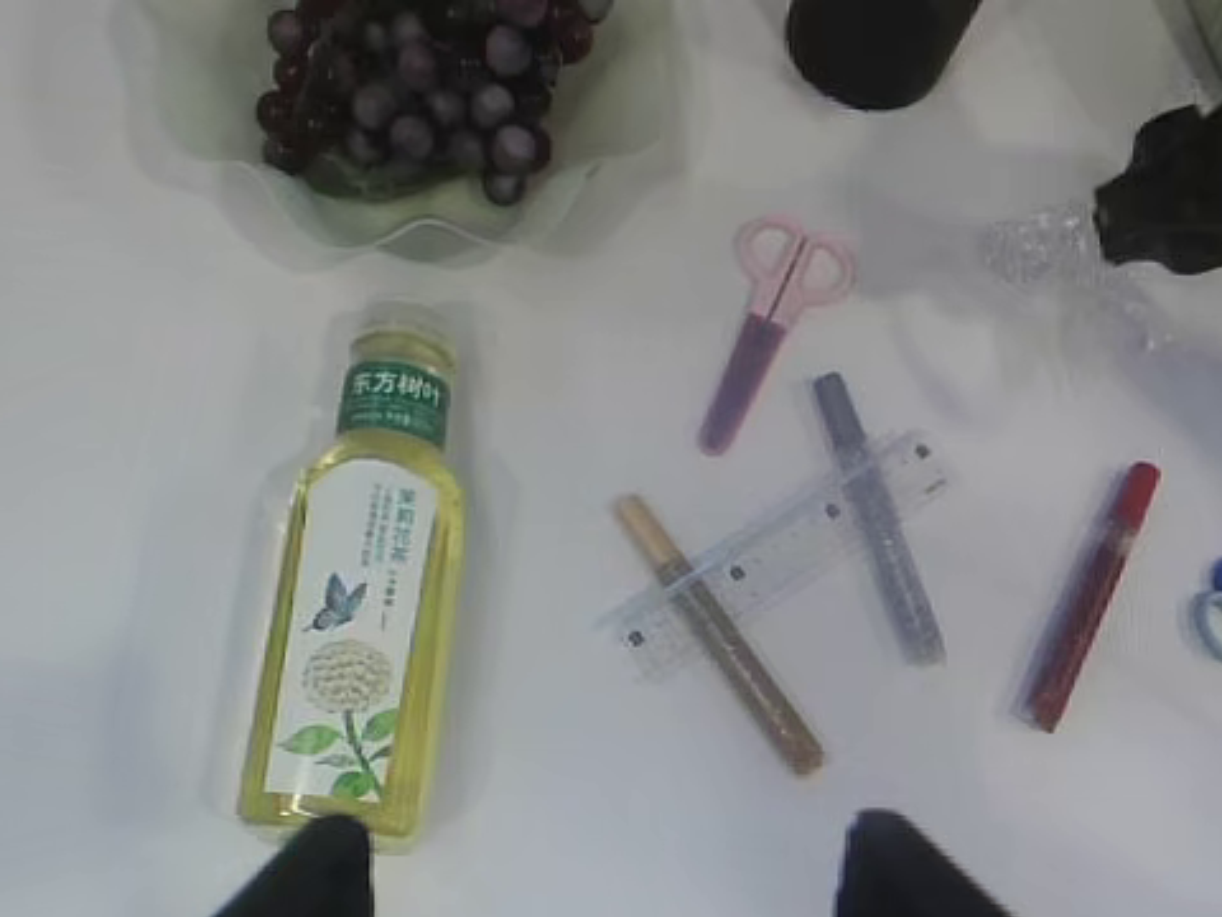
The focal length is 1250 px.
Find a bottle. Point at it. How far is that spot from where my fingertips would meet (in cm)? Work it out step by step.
Where the fingertips would meet: pixel (608, 900), depth ≈ 12.0 cm
Bottle: pixel (367, 620), depth ≈ 41.7 cm
Forward = object depth − fingertip depth = 41.7 − 12.0 = 29.7 cm
Right of the fingertips ≈ -7.5 cm
Down from the fingertips ≈ -1.5 cm
Total distance = √(forward² + right² + down²) = √(29.7² + (-7.5)² + (-1.5)²) = 30.7 cm
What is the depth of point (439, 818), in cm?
46.1
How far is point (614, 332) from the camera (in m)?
0.54
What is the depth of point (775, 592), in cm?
50.2
